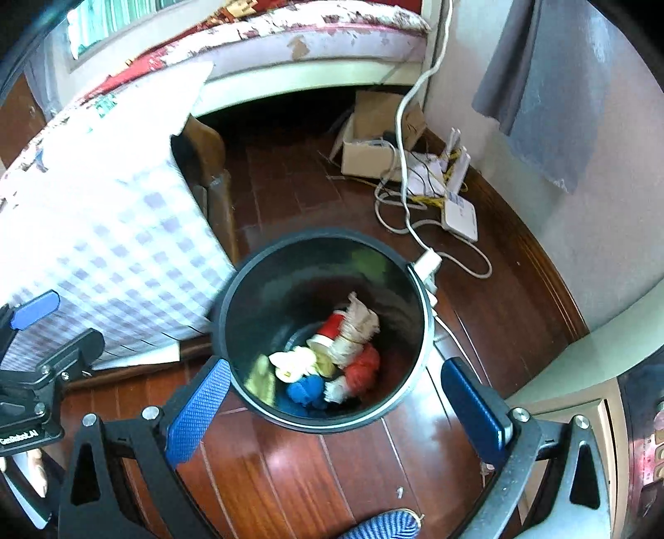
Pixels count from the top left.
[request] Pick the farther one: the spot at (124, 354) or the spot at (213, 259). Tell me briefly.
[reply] Probably the spot at (124, 354).
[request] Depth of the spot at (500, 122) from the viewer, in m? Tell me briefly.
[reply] Maybe 0.390 m.
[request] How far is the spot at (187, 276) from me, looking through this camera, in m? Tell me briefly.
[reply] About 0.235 m.
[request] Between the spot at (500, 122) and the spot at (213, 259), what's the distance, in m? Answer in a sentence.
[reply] It comes to 0.620 m.
